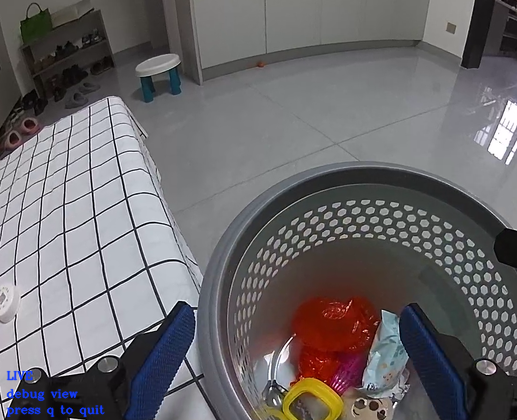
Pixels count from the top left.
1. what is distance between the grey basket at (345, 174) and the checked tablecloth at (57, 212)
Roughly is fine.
0.3m
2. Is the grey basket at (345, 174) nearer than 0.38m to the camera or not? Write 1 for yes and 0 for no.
1
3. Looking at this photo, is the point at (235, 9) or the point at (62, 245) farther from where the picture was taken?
the point at (235, 9)
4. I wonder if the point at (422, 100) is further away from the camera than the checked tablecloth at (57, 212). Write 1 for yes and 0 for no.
1
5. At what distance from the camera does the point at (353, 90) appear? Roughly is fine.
1.4m
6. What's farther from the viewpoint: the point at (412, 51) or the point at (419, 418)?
the point at (412, 51)
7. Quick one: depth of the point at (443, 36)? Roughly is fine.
1.9m
